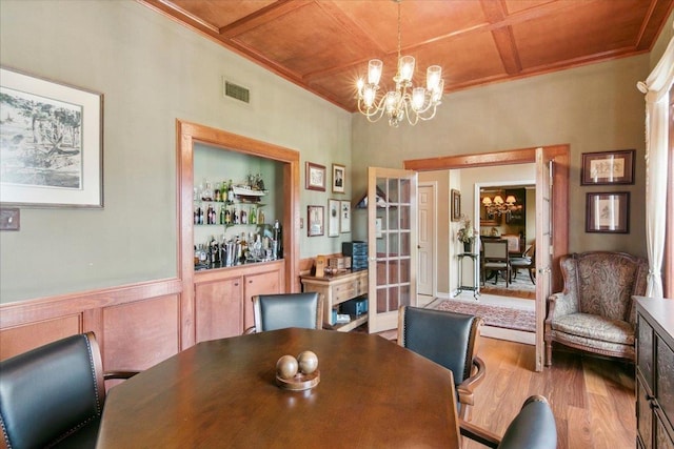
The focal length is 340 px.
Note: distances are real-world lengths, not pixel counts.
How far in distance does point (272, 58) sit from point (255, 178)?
52.7 inches

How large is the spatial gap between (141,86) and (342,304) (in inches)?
128

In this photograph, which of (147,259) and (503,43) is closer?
(147,259)

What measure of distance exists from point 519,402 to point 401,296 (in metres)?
1.94

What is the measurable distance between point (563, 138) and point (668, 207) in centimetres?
130

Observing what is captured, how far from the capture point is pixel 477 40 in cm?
312

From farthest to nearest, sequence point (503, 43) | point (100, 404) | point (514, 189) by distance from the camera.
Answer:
point (514, 189) → point (503, 43) → point (100, 404)

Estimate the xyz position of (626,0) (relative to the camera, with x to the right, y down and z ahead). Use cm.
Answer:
(217, -168, 255)

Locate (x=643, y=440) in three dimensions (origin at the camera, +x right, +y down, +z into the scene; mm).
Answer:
(1566, 1101, 1739)

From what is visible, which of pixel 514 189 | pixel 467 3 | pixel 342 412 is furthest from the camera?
pixel 514 189

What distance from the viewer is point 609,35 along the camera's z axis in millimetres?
3051

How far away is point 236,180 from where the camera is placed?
392 cm

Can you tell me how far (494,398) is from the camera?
2.80 m

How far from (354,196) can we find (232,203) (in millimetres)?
1948

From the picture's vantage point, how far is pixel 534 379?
3.12m

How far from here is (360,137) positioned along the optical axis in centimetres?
505

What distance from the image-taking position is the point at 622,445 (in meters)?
2.17

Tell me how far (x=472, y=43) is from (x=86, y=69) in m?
3.13

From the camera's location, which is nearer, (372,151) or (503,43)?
(503,43)

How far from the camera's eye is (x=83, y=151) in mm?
2230

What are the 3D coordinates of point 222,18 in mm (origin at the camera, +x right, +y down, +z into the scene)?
(-923, -1667, 2754)

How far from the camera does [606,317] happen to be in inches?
132

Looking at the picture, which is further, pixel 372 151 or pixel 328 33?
pixel 372 151
